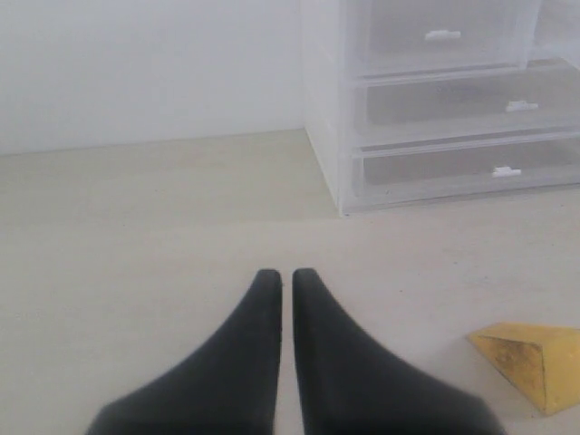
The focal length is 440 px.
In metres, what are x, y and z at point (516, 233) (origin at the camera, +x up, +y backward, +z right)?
(-0.036, -0.447, 0.226)

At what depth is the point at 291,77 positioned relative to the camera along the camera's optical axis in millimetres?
647

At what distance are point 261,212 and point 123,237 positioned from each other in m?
0.15

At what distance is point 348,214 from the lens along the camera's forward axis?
49.0 centimetres

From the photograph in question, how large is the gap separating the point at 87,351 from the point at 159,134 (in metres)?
0.39

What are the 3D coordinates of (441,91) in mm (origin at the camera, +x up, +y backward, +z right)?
(103, -438, 150)

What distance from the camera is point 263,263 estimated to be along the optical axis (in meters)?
0.43

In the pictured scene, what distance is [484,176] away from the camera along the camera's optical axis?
1.602 feet

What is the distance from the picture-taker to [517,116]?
45.7 centimetres

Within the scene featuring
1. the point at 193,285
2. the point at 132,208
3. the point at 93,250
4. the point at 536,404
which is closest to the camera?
the point at 536,404

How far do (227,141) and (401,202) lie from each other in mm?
294

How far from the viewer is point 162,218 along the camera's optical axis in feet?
1.64

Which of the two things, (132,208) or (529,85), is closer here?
(529,85)

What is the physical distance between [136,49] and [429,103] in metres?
0.39

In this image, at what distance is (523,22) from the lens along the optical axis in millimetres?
406

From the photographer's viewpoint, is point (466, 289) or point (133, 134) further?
point (133, 134)

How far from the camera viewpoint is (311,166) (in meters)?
0.59

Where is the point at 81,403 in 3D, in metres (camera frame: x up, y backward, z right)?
(-0.142, -0.310, -0.142)

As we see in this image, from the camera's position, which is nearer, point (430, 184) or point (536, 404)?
point (536, 404)

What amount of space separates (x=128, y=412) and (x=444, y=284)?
375mm

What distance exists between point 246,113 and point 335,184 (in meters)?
0.24

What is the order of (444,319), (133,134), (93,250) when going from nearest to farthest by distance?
(444,319)
(93,250)
(133,134)

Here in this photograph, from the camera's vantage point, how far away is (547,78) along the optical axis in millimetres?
438
